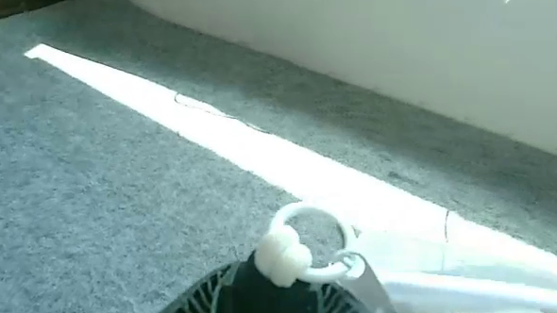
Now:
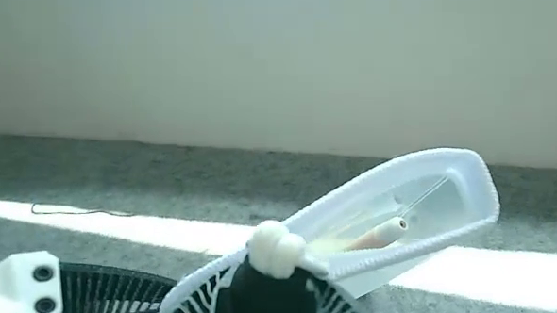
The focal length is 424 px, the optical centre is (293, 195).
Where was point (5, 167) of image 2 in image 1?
[160, 50]
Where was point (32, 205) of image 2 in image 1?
[176, 94]
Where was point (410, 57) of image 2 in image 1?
out of view
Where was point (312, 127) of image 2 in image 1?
[488, 95]
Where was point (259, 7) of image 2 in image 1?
out of view
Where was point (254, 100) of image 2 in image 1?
[432, 45]
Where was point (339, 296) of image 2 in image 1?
on the gripper
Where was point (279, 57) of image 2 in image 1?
[485, 0]
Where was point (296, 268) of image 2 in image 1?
on the gripper
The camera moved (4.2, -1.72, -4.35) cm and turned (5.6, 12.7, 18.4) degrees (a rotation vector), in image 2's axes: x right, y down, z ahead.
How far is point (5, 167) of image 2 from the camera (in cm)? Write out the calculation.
Same point in image 1: (160, 50)
Lens distortion: small
With the camera's turn undone = (160, 50) rotated by (-5.6, -12.7, -18.4) degrees = (16, 150)
Parallax in y = 150 − 167 = -17 px
Pixels from centre = 150 − 195 = -45 px
Depth = (focal length × move down − pixels from centre × move ahead) ÷ parallax = (424 × (-1.72) − (-45) × (-4.35)) ÷ (-17) = (-729.28 − 195.75) ÷ (-17) = -925.03 ÷ (-17) = 54.4 cm
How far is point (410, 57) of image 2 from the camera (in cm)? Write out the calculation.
Same point in image 1: out of view, so can't triangulate
Estimated depth ≈ 44.7 cm
